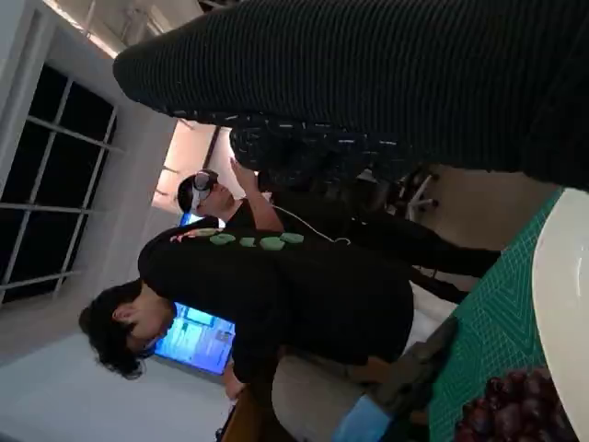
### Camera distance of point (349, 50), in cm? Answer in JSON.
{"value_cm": 7.3}

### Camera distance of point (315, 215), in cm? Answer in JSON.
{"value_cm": 115.3}

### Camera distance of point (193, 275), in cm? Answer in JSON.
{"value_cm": 74.3}

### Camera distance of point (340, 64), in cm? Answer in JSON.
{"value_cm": 7.4}

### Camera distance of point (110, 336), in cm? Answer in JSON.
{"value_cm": 83.5}

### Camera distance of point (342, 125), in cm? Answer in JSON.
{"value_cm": 8.0}

